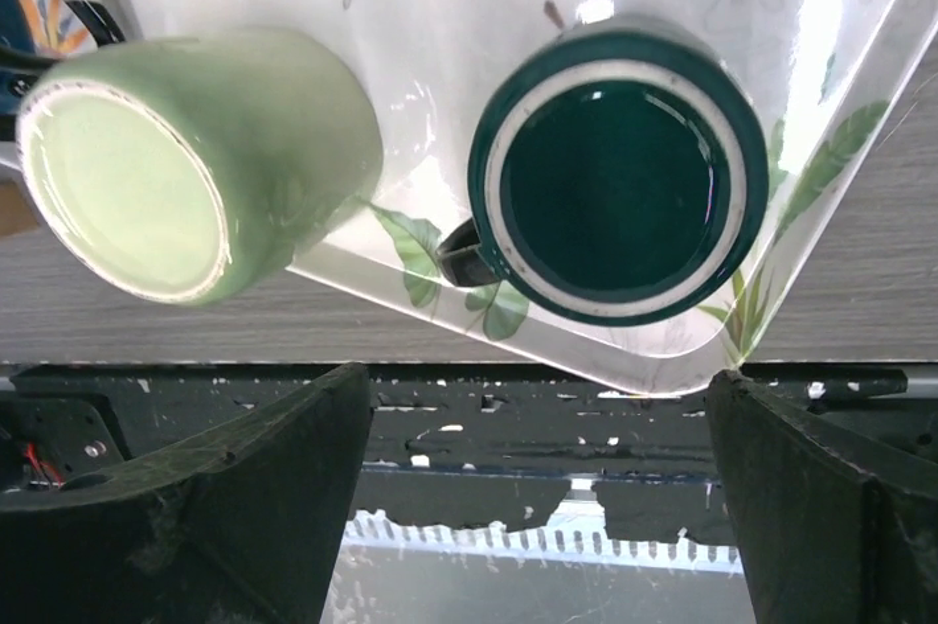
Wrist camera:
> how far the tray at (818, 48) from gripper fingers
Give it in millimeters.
158
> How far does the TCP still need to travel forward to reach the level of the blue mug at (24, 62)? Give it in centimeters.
11.6
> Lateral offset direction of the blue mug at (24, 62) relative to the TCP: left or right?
left
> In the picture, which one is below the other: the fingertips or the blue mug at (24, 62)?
the fingertips
